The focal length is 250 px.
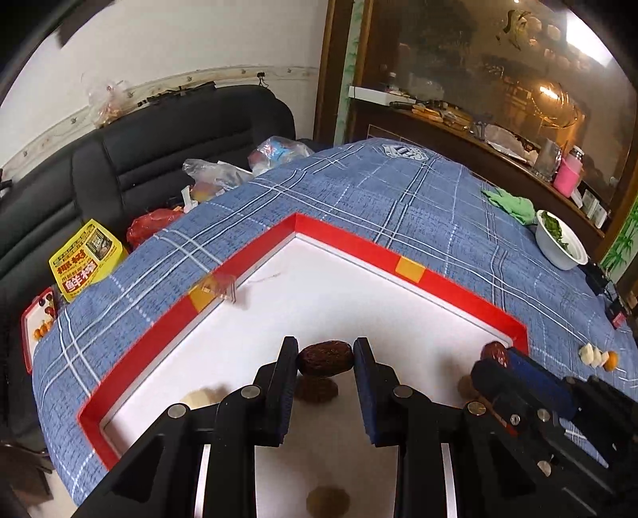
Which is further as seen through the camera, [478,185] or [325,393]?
[478,185]

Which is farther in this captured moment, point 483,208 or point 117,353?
point 483,208

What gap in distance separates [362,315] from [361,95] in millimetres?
1042

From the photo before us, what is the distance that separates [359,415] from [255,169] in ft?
3.057

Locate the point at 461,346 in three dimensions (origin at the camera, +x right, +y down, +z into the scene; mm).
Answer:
(120, 54, 180)

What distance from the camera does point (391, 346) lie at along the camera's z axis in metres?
0.176

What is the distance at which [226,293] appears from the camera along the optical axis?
0.560 ft

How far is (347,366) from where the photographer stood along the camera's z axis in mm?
109

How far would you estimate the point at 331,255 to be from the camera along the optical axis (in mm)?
235

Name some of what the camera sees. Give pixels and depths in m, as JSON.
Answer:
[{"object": "dark red date", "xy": [326, 358], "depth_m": 0.108}, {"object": "red-rimmed white tray", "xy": [358, 246], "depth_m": 0.225}]

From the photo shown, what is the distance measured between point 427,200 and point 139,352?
415 mm

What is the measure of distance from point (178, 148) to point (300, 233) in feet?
2.920

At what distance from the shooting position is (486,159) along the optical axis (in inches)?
23.76

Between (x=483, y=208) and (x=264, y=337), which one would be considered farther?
(x=483, y=208)

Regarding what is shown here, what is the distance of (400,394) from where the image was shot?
2.91 inches

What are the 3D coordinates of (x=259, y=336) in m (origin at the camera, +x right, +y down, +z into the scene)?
(-0.044, 0.038, 0.169)

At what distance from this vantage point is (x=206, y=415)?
0.228 feet

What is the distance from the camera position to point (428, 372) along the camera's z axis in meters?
0.162
